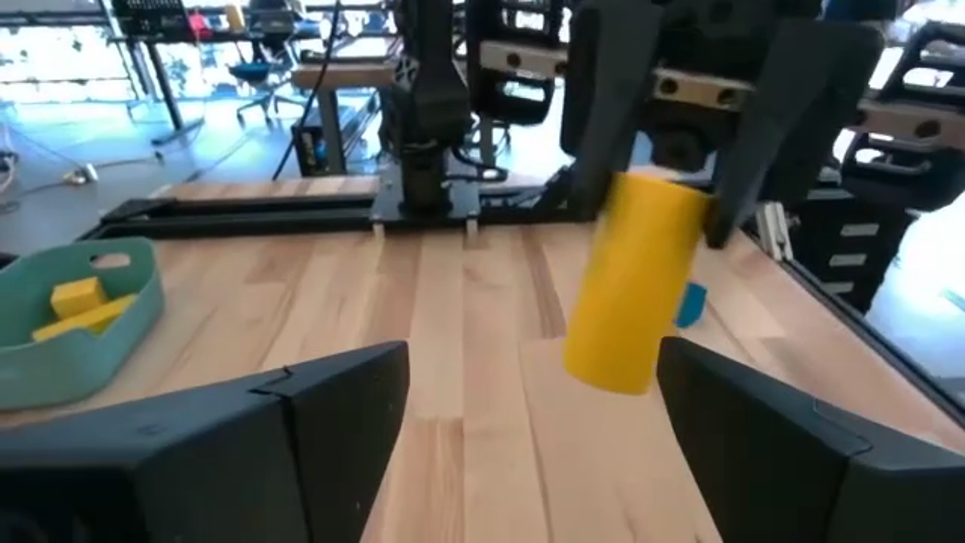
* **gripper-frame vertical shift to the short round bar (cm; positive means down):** -1
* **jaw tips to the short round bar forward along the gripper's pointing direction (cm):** 3
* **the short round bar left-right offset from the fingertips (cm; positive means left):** -3
